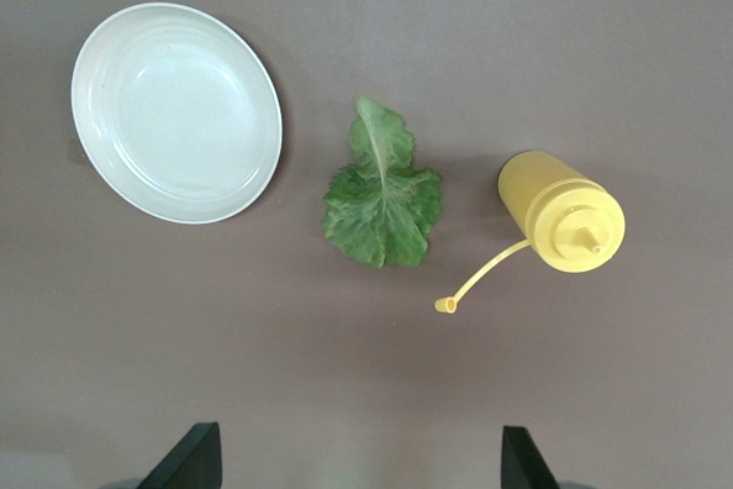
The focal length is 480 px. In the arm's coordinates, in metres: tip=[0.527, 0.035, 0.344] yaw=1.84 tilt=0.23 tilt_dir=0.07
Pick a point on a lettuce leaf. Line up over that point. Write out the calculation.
Lettuce leaf: at (381, 199)
Where the gripper would land: (399, 212)
Gap right in the picture ≈ -0.017 m
Gap up in the picture ≈ 0.013 m
Picture right, in the arm's axes = (cos(yaw), sin(yaw)) = (cos(1.84), sin(1.84)) = (-0.266, 0.964)
Picture up, in the arm's axes = (-sin(yaw), cos(yaw)) = (-0.964, -0.266)
Move = gap right × picture right + gap up × picture up = -0.017 × (-0.266, 0.964) + 0.013 × (-0.964, -0.266) = (-0.008, -0.020) m
Target = tip + move = (0.527, 0.035) + (-0.008, -0.020) = (0.519, 0.015) m
Distance to move = √((-0.008)² + (-0.020)²) = 0.022 m
Lined up before the move (within 0.02 m)? 0.022 ≥ 0.02, so no
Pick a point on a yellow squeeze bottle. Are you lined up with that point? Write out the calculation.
Yellow squeeze bottle: at (563, 210)
Where the gripper would land: (399, 212)
Gap right in the picture ≈ 0.115 m
Gap up in the picture ≈ 0.037 m
Picture right, in the arm's axes = (cos(yaw), sin(yaw)) = (cos(1.84), sin(1.84)) = (-0.266, 0.964)
Picture up, in the arm's axes = (-sin(yaw), cos(yaw)) = (-0.964, -0.266)
Move = gap right × picture right + gap up × picture up = 0.115 × (-0.266, 0.964) + 0.037 × (-0.964, -0.266) = (-0.066, 0.101) m
Target = tip + move = (0.527, 0.035) + (-0.066, 0.101) = (0.461, 0.136) m
Distance to move = √((-0.066)² + 0.101²) = 0.121 m
Lined up (within 0.02 m)? 0.121 ≥ 0.02, so no
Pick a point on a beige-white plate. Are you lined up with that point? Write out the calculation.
Beige-white plate: at (177, 111)
Where the gripper would land: (399, 212)
Gap right in the picture ≈ -0.215 m
Gap up in the picture ≈ 0.098 m
Picture right, in the arm's axes = (cos(yaw), sin(yaw)) = (cos(1.84), sin(1.84)) = (-0.266, 0.964)
Picture up, in the arm's axes = (-sin(yaw), cos(yaw)) = (-0.964, -0.266)
Move = gap right × picture right + gap up × picture up = -0.215 × (-0.266, 0.964) + 0.098 × (-0.964, -0.266) = (-0.037, -0.233) m
Target = tip + move = (0.527, 0.035) + (-0.037, -0.233) = (0.490, -0.198) m
Distance to move = √((-0.037)² + (-0.233)²) = 0.236 m
Lined up (within 0.02 m)? 0.236 ≥ 0.02, so no
